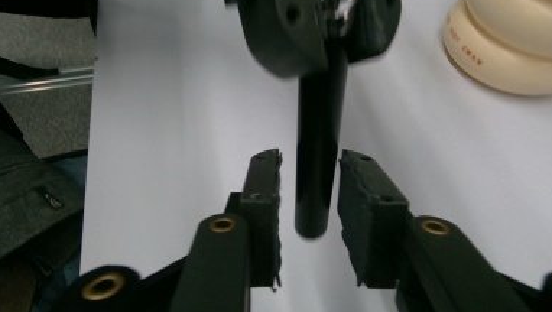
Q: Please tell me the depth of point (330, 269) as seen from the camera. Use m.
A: approximately 0.157 metres
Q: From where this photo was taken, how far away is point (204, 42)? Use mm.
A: approximately 242 millimetres
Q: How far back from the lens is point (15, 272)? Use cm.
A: approximately 21.4 centimetres
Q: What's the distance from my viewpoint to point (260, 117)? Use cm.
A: approximately 20.5 centimetres
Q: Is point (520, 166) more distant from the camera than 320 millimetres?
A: no
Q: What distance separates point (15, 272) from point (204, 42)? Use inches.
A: approximately 8.2 inches
